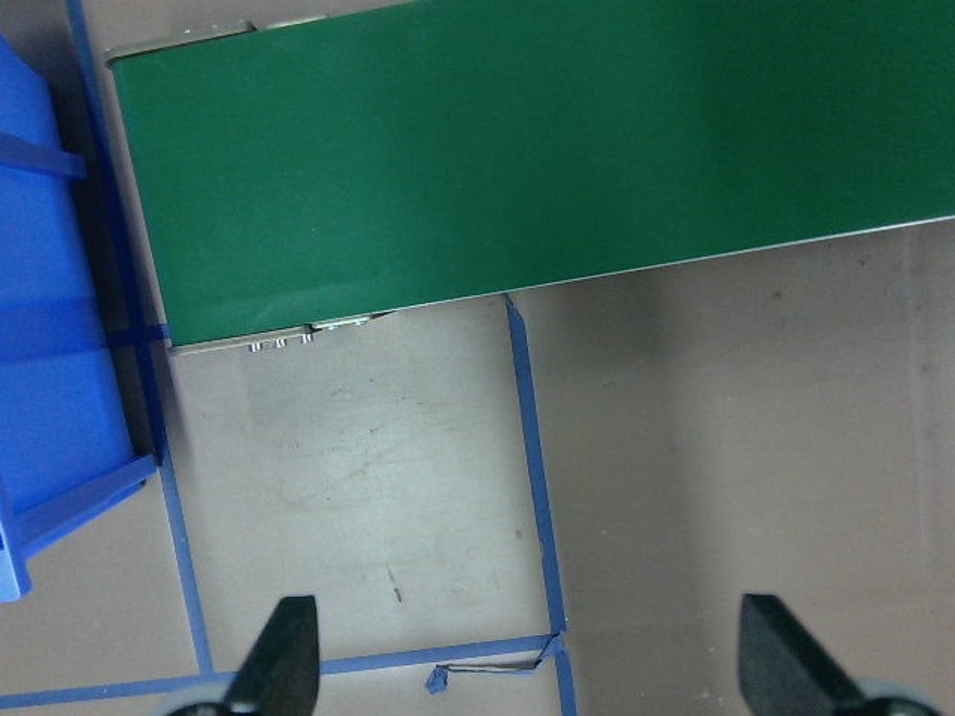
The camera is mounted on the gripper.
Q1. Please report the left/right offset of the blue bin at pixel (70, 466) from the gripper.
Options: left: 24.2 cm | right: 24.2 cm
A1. left: 24.2 cm

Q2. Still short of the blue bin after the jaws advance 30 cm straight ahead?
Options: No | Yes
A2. No

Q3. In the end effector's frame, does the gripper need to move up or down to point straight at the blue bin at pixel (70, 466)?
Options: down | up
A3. down

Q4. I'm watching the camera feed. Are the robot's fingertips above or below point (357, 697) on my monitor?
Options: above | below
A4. above

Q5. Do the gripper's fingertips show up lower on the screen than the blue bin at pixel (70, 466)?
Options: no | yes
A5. yes

